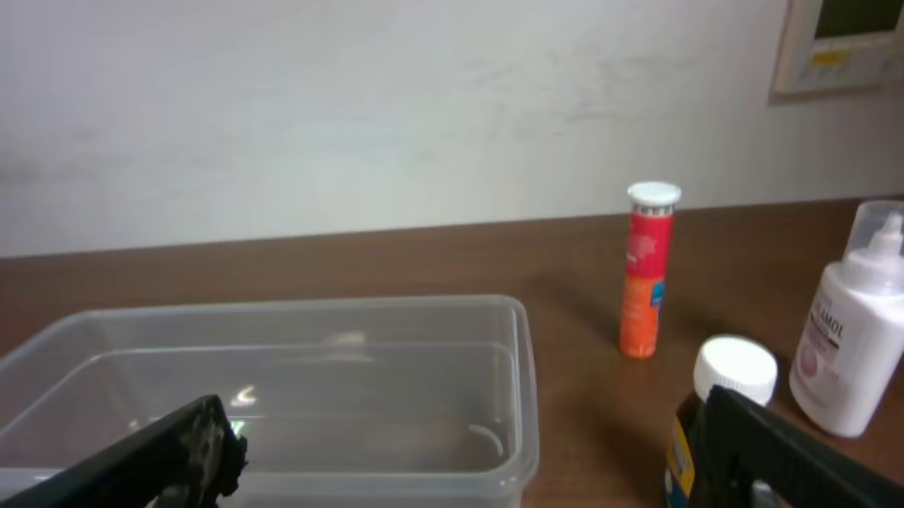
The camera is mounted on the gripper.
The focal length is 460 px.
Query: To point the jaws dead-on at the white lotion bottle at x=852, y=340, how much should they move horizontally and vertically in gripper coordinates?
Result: right: 22.7 cm, down: 8.1 cm
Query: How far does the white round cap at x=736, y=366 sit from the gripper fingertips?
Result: 15.9 cm
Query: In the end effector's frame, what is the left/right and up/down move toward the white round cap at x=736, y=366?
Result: right: 12.3 cm, down: 5.4 cm
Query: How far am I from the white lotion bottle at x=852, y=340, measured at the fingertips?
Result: 28.0 cm
